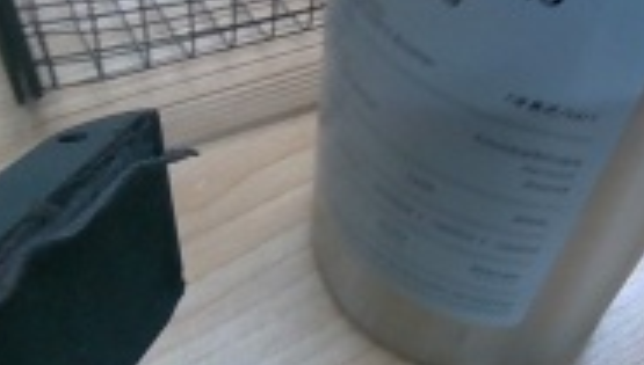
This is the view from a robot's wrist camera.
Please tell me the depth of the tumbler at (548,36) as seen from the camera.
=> About 0.103 metres from the camera.
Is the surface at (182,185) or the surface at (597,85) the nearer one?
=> The surface at (597,85) is closest.
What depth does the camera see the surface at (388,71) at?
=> The depth is 0.127 metres.
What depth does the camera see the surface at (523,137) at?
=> I'd estimate 0.120 metres.
